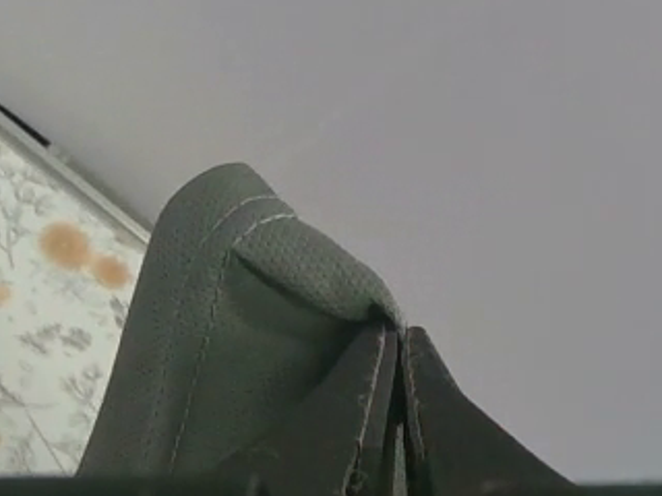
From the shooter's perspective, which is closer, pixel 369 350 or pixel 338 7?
pixel 369 350

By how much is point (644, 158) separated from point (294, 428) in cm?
47.3

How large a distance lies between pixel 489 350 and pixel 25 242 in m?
0.377

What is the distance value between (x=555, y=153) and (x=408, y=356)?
1.451 ft

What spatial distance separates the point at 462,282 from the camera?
0.640 meters

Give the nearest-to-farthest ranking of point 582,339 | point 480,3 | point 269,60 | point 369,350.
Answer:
point 369,350
point 480,3
point 269,60
point 582,339

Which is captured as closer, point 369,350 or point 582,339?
point 369,350

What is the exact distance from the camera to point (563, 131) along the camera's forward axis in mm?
521

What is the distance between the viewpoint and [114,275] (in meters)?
0.668

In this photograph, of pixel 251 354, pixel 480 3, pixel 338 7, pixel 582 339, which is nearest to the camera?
pixel 251 354

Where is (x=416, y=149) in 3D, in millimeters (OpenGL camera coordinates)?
(62, 70, -574)

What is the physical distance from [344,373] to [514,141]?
452mm

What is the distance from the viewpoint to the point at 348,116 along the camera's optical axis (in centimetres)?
57.5

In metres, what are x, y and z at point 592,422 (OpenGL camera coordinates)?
(0.228, -0.152, -0.688)

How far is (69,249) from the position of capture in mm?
653

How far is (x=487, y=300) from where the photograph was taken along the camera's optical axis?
0.642 meters

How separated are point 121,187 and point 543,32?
0.387 meters

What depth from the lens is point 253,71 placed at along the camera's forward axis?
1.893ft

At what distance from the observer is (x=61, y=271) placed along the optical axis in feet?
2.104

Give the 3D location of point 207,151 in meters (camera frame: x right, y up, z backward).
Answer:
(-0.095, 0.075, -0.644)

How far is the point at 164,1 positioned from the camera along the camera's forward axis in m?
0.561

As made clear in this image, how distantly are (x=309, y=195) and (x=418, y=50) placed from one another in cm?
16.2
